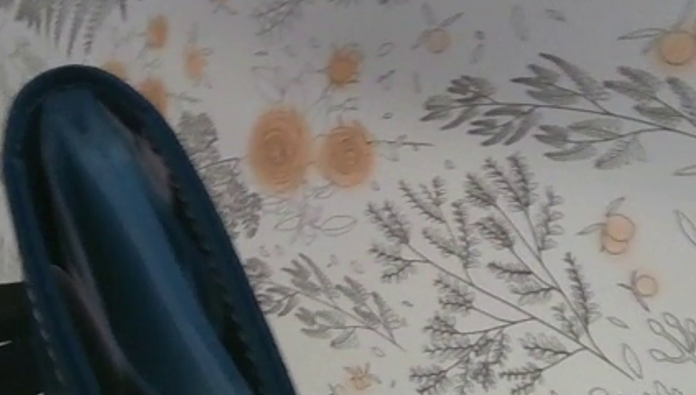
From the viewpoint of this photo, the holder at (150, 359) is 3.5 inches away.
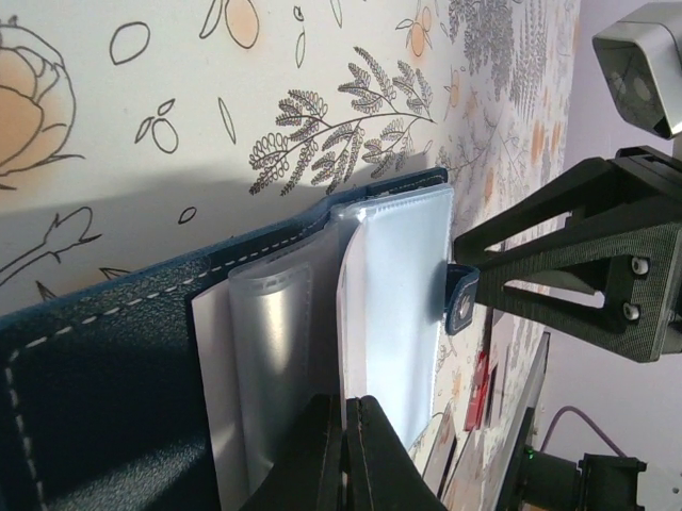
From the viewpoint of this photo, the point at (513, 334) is 17.1 inches away.
